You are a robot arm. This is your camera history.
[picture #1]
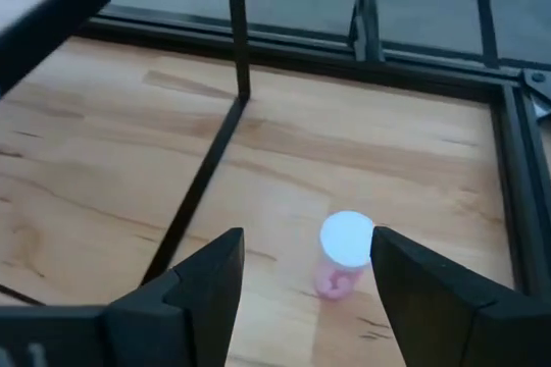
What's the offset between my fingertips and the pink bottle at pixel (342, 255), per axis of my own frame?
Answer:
right by 2 centimeters, down by 2 centimeters and forward by 3 centimeters
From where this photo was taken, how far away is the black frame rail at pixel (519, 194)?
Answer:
approx. 21 centimeters
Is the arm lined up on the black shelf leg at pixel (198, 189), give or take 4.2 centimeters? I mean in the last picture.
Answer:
nope
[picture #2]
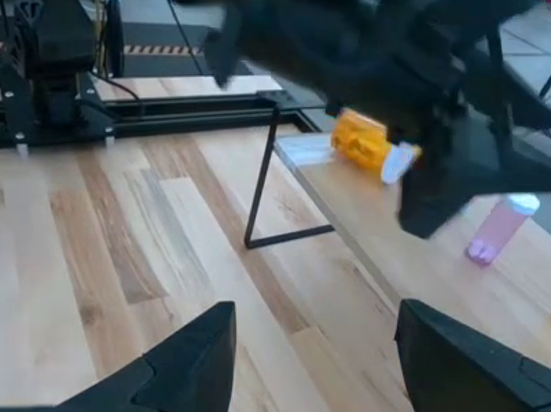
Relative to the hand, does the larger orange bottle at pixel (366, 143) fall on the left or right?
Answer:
right
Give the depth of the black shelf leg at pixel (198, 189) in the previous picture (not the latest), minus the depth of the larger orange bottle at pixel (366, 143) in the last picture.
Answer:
-18 centimeters
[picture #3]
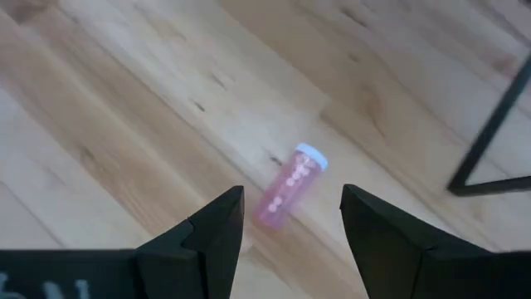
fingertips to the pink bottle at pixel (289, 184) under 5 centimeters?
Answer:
nope
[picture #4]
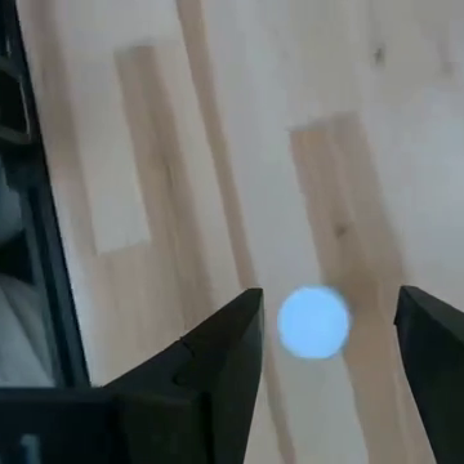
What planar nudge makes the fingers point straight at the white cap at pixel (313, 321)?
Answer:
left by 0 centimeters and down by 3 centimeters
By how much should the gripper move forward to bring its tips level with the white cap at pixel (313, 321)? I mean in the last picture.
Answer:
approx. 4 centimeters
